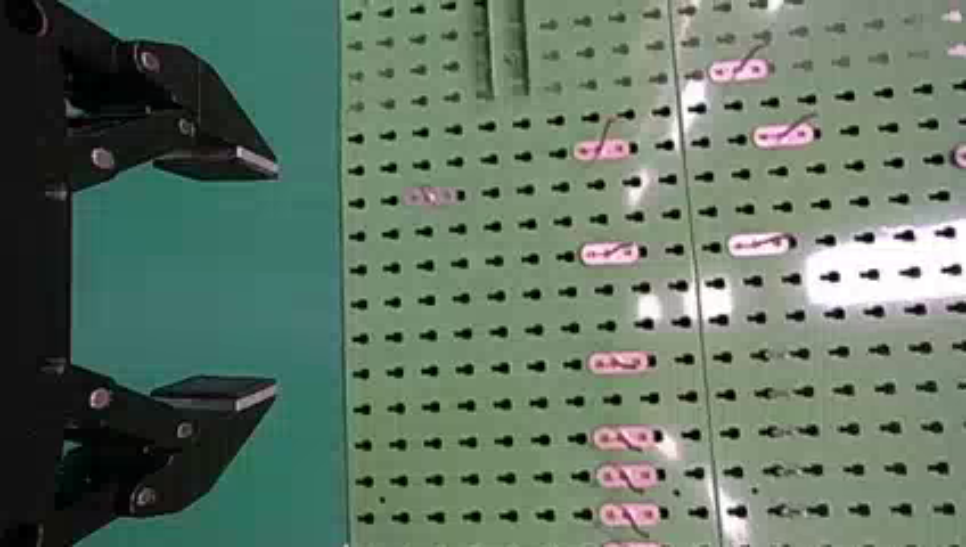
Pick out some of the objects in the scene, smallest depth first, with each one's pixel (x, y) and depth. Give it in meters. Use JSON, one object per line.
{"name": "pink plastic hook", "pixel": [611, 513], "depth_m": 0.634}
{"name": "pink plastic hook", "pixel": [614, 475], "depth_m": 0.639}
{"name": "pink plastic hook", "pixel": [609, 438], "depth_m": 0.644}
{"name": "pink plastic hook", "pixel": [766, 242], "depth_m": 0.650}
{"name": "pink plastic hook", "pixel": [616, 363], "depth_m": 0.653}
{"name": "pink plastic hook", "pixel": [771, 137], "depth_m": 0.663}
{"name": "green perforated metal panel", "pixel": [618, 272], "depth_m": 0.666}
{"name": "pink plastic hook", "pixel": [604, 254], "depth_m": 0.671}
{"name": "pink plastic hook", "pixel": [727, 69], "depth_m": 0.678}
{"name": "pink plastic hook", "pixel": [607, 149], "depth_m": 0.685}
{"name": "pink plastic hook", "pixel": [427, 197], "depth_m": 0.706}

